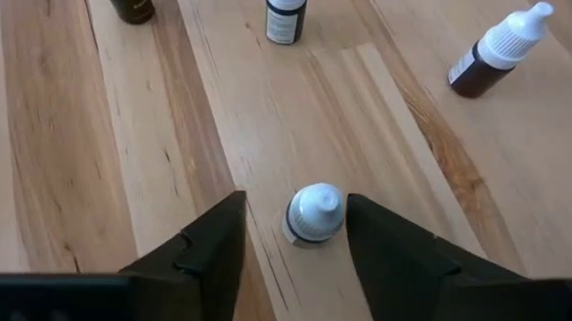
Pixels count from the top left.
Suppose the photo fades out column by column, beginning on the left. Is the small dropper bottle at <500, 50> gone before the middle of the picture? no
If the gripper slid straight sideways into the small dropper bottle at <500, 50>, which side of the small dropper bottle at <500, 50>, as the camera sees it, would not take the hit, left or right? right
